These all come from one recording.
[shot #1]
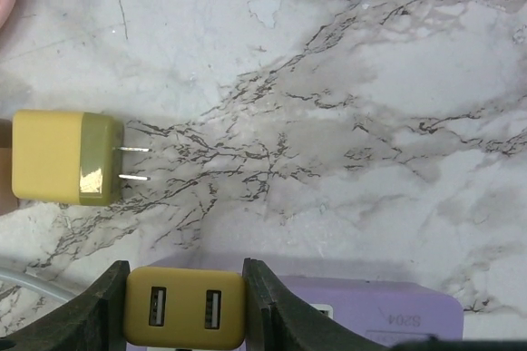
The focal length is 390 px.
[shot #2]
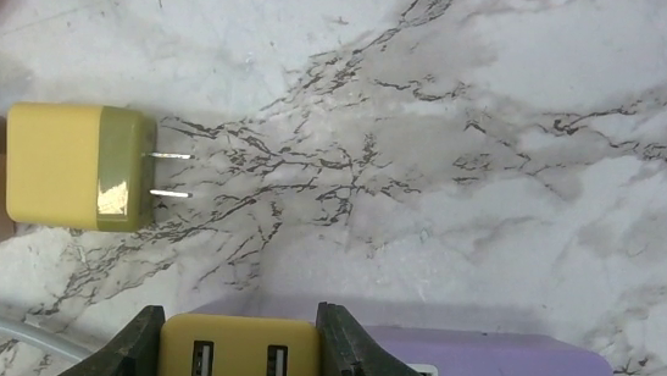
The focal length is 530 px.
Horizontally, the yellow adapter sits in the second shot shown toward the left.
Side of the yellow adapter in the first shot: left.
